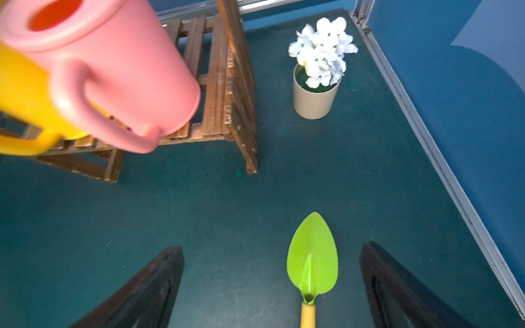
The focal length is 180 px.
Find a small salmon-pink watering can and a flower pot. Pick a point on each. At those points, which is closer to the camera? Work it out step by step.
Small salmon-pink watering can: pixel (104, 49), depth ≈ 12.8 cm
Flower pot: pixel (312, 104), depth ≈ 34.3 cm
Comparison: 12.8 < 34.3
Closer to the camera: small salmon-pink watering can
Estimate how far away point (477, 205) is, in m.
0.308
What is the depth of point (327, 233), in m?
0.290
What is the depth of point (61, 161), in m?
0.290
